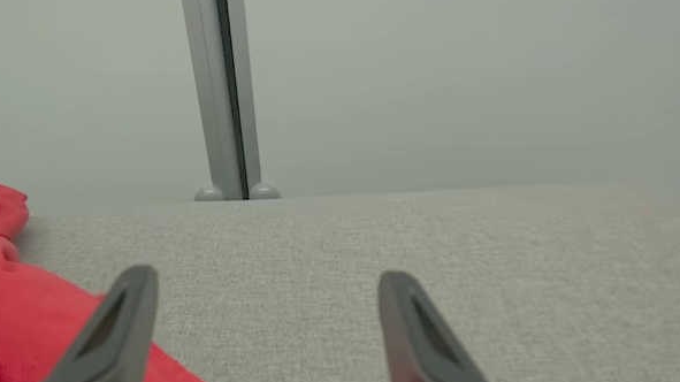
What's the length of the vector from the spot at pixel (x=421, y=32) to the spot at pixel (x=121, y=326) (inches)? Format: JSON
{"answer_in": 23.2}
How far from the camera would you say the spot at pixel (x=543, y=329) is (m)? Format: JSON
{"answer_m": 0.261}
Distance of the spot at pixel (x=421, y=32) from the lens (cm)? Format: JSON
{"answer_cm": 62.9}
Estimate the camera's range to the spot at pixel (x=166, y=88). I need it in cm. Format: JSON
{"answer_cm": 64.7}
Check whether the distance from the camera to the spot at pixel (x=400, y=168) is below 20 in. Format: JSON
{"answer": false}
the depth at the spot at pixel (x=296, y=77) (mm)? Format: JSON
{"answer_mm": 647}
